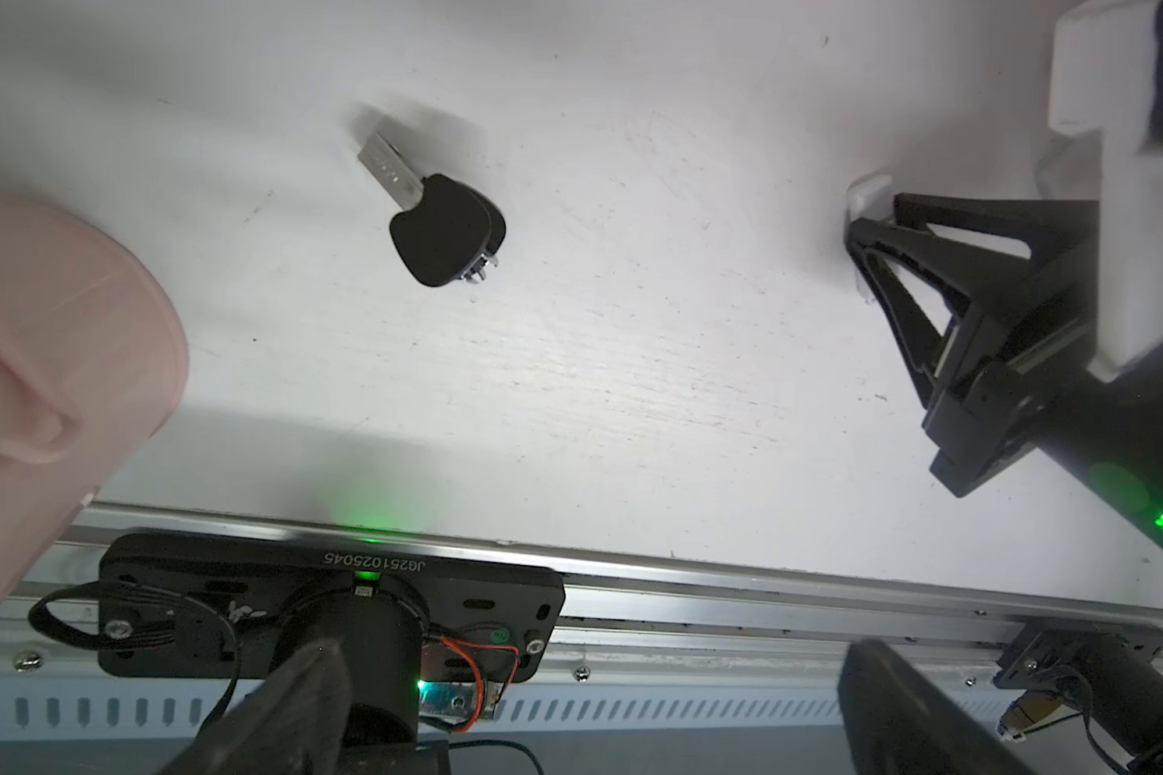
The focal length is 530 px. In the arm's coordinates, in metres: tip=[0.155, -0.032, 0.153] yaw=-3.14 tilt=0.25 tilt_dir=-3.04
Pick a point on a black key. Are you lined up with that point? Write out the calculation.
Black key: at (443, 234)
Where the gripper would land: (516, 346)
Error right in the image ≈ -0.022 m
Error up in the image ≈ 0.053 m
Image right, in the arm's axes = (cos(yaw), sin(yaw)) = (cos(-3.14), sin(-3.14)) = (-1.000, -0.002)
Image up, in the arm's axes = (-sin(yaw), cos(yaw)) = (0.002, -1.000)
Move = error right × image right + error up × image up = -0.022 × (-1.000, -0.002) + 0.053 × (0.002, -1.000) = (0.022, -0.053) m
Target = tip + move = (0.155, -0.032) + (0.022, -0.053) = (0.177, -0.085) m
Length of the move = √(0.022² + (-0.053)²) = 0.057 m
Lined up (within 0.02 m)? 0.057 ≥ 0.02, so no
